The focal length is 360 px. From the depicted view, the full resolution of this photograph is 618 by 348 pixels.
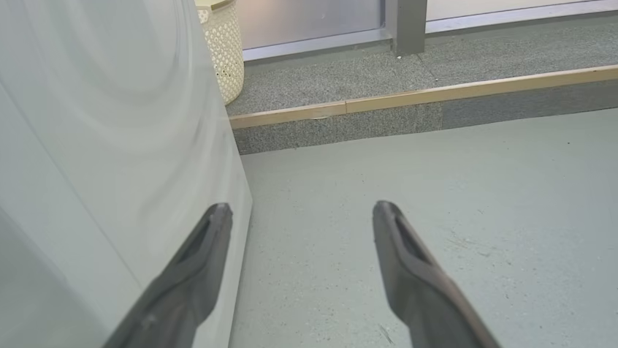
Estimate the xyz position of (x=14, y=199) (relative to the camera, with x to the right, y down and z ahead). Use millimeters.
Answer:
(-185, 16, 218)

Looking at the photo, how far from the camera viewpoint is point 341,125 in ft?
3.18

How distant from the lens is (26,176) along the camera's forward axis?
22.8cm

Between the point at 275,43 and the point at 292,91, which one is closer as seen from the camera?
the point at 292,91

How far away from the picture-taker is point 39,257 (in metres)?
0.24

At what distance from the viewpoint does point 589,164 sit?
31.49 inches

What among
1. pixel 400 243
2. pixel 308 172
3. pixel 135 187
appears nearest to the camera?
pixel 400 243

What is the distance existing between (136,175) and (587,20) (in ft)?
4.49

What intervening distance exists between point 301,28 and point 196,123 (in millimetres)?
728

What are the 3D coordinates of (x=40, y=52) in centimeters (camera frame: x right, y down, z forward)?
(-19.0, -8.6, 24.2)

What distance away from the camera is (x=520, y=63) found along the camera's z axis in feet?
3.14

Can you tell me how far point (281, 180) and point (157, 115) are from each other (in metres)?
0.52

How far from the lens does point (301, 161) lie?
961mm

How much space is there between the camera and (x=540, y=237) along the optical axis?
2.199ft

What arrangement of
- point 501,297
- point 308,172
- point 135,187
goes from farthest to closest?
point 308,172 → point 501,297 → point 135,187

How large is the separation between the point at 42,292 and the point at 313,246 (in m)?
0.52

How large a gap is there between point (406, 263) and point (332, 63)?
3.486ft

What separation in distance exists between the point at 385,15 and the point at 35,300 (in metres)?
1.10

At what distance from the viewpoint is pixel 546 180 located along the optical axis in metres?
0.78

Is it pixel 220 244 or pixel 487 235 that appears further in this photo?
pixel 487 235

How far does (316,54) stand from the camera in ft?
3.67

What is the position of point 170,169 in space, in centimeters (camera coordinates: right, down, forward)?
(-16.9, -0.6, 43.4)

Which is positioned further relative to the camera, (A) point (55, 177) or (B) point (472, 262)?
(B) point (472, 262)
